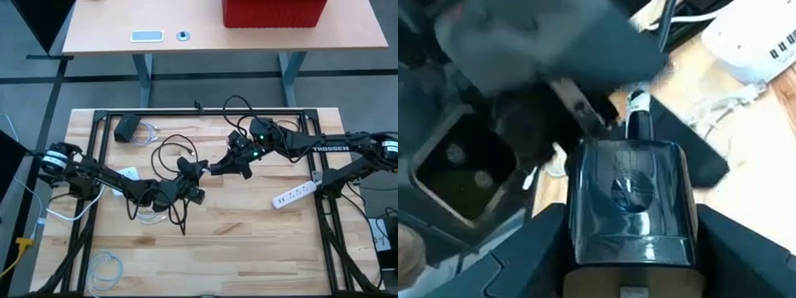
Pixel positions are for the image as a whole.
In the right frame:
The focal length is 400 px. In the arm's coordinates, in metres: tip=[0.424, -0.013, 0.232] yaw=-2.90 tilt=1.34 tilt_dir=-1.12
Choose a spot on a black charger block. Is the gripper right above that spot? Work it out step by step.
Black charger block: pixel (631, 197)
Going straight down, the gripper lands at: (635, 221)
Offset right in the picture: about 0.011 m
Offset up in the picture: about -0.010 m, after correcting for the viewing angle (in raw pixels, the point is above the landing spot)
Picture right, in the arm's axes = (cos(yaw), sin(yaw)) = (cos(-2.90), sin(-2.90)) = (-0.971, -0.239)
Picture up, in the arm's axes = (-sin(yaw), cos(yaw)) = (0.239, -0.971)
Move = offset right * picture right + offset up * picture up = 0.011 * (-0.971, -0.239) + (-0.010) * (0.239, -0.971) = (-0.013, 0.007) m
Target = tip + move = (0.424, -0.013) + (-0.013, 0.007) = (0.411, -0.006) m
Length of the move = sqrt((-0.013)^2 + 0.007^2) = 0.015 m
Lined up (within 0.02 m)? 0.015 < 0.02, so yes
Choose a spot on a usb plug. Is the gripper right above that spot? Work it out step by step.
Usb plug: pixel (639, 117)
Going straight down, the gripper lands at: (635, 221)
Offset right in the picture: about 0.013 m
Offset up in the picture: about 0.026 m
Picture right, in the arm's axes = (cos(yaw), sin(yaw)) = (cos(-2.90), sin(-2.90)) = (-0.971, -0.239)
Picture up, in the arm's axes = (-sin(yaw), cos(yaw)) = (0.239, -0.971)
Move = offset right * picture right + offset up * picture up = 0.013 * (-0.971, -0.239) + 0.026 * (0.239, -0.971) = (-0.006, -0.028) m
Target = tip + move = (0.424, -0.013) + (-0.006, -0.028) = (0.418, -0.041) m
Length of the move = sqrt((-0.006)^2 + (-0.028)^2) = 0.029 m
Lined up (within 0.02 m)? 0.029 >= 0.02, so no
